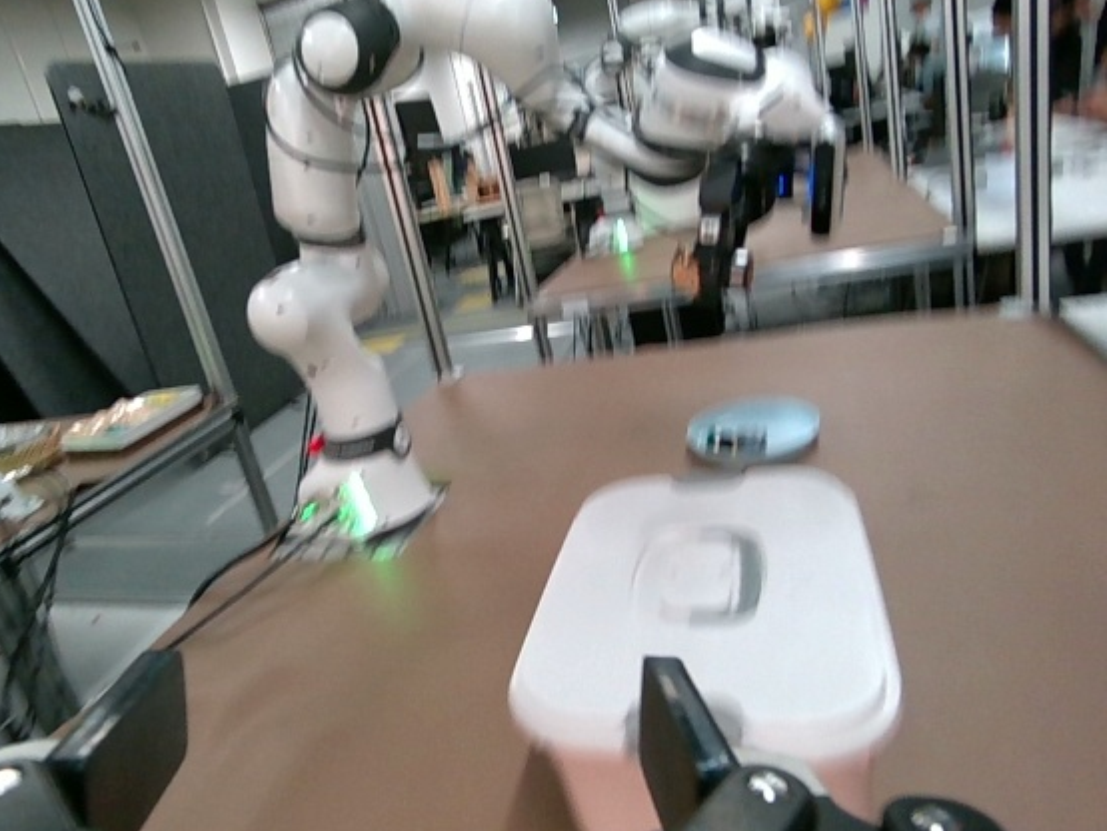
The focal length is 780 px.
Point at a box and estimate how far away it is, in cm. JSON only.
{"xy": [728, 658], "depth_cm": 43.1}
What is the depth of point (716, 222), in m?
0.78
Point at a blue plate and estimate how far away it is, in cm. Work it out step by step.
Position in the image: (752, 434)
Edges: (685, 443), (818, 423)
Size in pixels = sqrt((818 - 685)^2 + (443 - 423)^2) = 134 px
Physical size ≈ 18.5 cm
Depth = focal length * physical size / size in pixels = 780 * 18.5 / 134 = 107.7 cm
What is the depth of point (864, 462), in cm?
98.6
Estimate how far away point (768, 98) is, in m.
0.79
